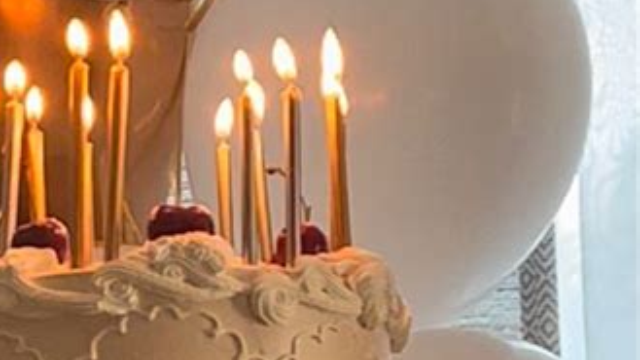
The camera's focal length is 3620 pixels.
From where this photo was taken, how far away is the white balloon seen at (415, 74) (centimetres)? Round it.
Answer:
164 cm
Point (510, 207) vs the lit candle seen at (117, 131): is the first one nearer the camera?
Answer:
No
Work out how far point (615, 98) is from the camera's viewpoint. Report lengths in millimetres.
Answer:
1978 mm
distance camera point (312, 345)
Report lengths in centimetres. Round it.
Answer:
137 cm
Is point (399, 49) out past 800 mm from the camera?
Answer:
Yes
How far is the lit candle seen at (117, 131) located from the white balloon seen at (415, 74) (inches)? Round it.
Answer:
10 in
